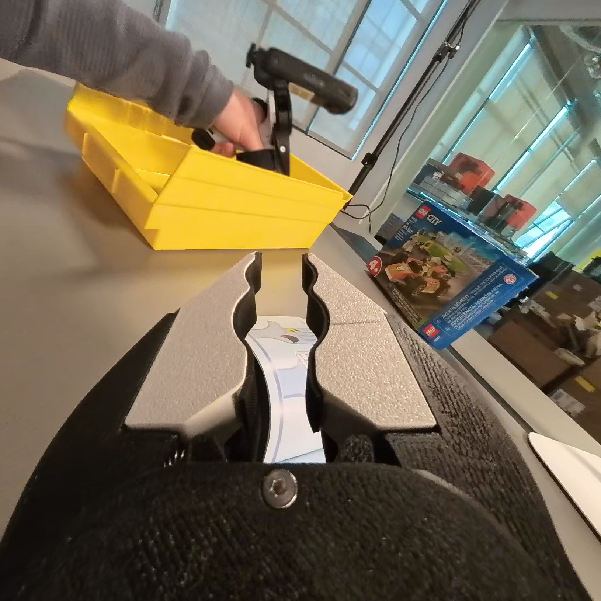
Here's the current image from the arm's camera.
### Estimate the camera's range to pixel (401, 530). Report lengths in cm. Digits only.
4.9

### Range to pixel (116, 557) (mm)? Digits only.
44

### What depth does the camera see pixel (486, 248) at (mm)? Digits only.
383

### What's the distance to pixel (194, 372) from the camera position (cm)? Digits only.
7.5

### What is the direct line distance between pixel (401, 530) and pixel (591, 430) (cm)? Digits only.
288.4

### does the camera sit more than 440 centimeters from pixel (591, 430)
no

